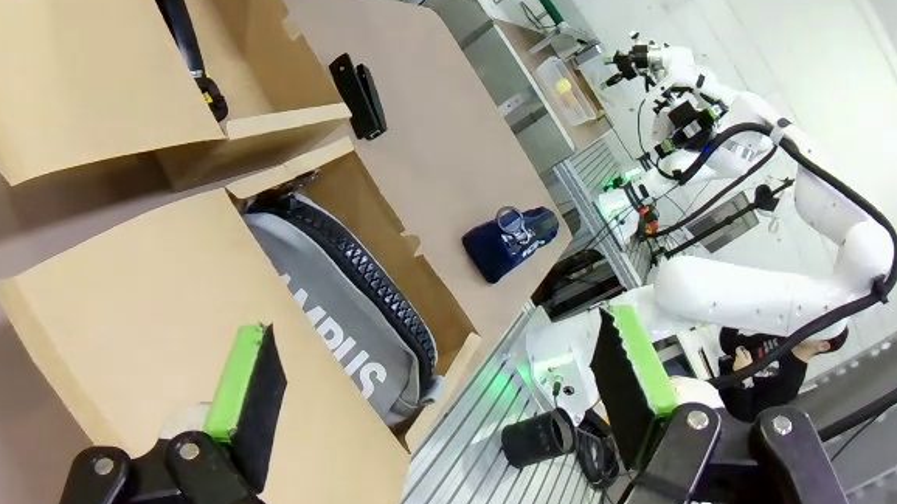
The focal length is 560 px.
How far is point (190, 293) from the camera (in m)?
0.303
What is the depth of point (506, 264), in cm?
77.5
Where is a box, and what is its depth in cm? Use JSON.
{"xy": [78, 75], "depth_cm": 32.4}
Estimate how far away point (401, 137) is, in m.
0.801
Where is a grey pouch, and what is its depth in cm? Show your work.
Position in the image: (374, 332)
Endpoints: (313, 323), (384, 270)
Size in the image = √((384 − 313)² + (323 − 270)²) = 89 px
Physical size ≈ 6.4 cm
Depth = focal length × physical size ÷ size in the image = 560 × 6.4 ÷ 89 = 40.3 cm
